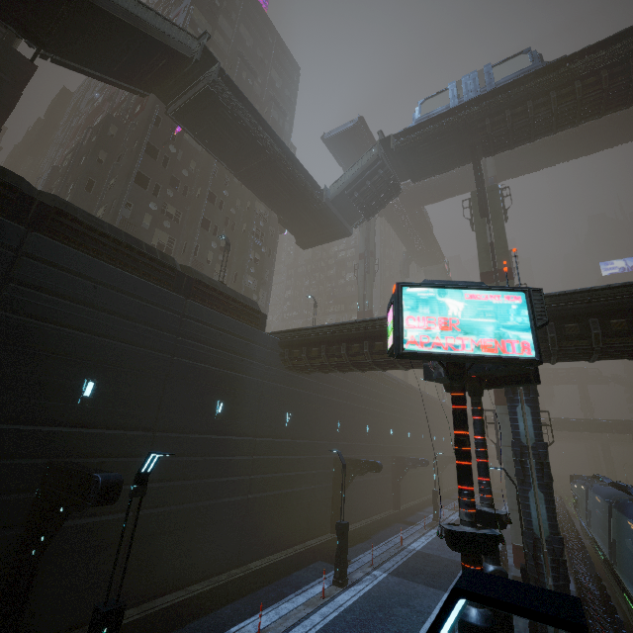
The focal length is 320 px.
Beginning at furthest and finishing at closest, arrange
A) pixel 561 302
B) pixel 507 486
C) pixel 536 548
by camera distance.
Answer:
pixel 507 486
pixel 561 302
pixel 536 548

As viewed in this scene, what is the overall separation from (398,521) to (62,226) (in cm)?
3039

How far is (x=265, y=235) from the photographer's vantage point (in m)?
36.1

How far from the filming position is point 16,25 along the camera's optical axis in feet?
45.9

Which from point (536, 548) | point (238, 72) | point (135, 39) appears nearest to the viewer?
point (536, 548)

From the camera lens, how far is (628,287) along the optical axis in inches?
445

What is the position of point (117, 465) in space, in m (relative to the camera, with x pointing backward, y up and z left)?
(-11.57, -5.44, 7.29)

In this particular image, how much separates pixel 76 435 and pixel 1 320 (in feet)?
14.0

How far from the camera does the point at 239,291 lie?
31547 millimetres

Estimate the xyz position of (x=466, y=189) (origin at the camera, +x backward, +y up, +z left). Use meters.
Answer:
(-45.88, 18.42, -21.72)

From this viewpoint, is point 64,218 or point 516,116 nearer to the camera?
point 64,218

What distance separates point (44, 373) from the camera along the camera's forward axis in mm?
10336

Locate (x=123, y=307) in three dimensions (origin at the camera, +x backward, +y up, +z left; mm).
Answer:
(-12484, 371, 7627)

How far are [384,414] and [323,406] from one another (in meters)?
11.9

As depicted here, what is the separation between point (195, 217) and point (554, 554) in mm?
30933

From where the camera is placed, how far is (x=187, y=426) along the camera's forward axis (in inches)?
564

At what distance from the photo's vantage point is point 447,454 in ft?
175

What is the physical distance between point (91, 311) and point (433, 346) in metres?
11.8

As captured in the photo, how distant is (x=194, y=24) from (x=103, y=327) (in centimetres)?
3534

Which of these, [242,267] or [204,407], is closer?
[204,407]

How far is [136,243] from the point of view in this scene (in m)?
14.1

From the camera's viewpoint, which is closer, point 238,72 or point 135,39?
point 135,39

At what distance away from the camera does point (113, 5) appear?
1498 cm
